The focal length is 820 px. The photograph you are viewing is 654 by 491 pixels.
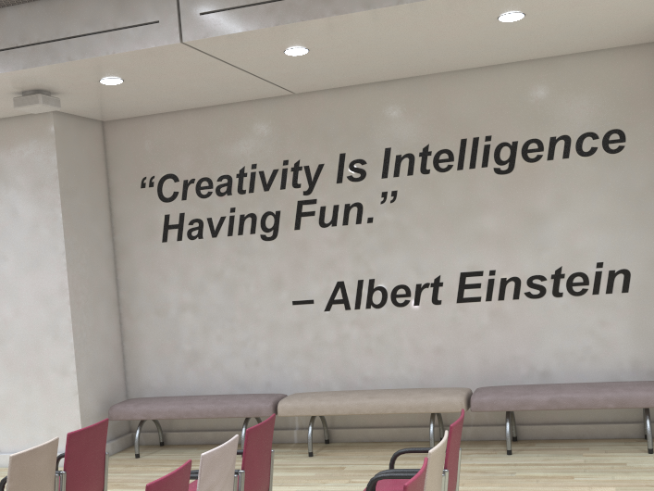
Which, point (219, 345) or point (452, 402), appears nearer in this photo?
point (452, 402)

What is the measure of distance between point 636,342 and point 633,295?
1.40 ft

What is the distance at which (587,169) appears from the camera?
741cm

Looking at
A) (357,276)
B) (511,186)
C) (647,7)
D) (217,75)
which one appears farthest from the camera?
(357,276)

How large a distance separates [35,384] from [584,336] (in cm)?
540

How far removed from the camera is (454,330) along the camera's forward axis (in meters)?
7.82

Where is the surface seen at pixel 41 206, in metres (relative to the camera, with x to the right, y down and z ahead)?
(-2.84, -0.39, 8.26)

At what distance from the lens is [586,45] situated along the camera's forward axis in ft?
23.4

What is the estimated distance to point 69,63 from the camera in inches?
251

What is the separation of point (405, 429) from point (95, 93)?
14.0 feet

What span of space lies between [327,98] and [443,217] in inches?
65.3

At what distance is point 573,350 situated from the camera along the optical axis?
7.48 metres

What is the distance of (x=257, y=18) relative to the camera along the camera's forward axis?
230 inches

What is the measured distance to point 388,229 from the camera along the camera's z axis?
802 centimetres

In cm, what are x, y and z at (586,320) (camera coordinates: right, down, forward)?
(239, 68, 744)

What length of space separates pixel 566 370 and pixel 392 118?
114 inches

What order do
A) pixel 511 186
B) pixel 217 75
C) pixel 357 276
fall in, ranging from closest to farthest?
pixel 217 75
pixel 511 186
pixel 357 276

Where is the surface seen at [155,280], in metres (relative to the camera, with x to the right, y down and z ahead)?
(-1.83, 0.37, 8.84)

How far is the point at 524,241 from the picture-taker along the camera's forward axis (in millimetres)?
7604

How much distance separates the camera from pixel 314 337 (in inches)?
326

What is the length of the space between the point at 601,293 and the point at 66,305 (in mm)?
5148

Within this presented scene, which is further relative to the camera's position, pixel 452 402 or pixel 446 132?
pixel 446 132

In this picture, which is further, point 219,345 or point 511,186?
point 219,345
